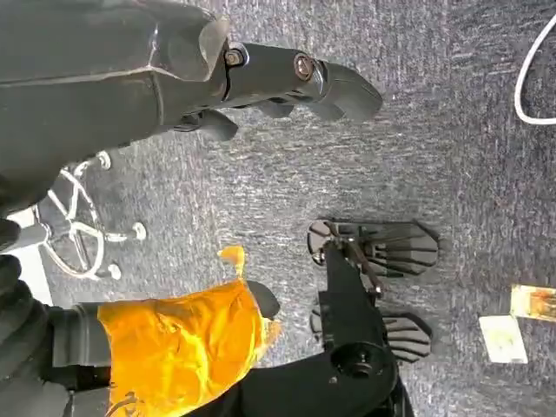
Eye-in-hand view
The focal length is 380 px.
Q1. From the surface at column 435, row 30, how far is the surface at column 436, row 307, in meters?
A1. My estimate is 0.459m.

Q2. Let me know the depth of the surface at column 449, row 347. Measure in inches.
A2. It's about 26.5in away.

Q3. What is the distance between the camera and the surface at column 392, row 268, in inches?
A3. That's 26.0in.

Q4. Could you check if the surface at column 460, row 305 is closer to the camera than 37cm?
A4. no

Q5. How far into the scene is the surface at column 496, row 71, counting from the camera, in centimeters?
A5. 52.3cm.

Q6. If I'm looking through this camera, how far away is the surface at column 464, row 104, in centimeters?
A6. Somewhere near 55.5cm.

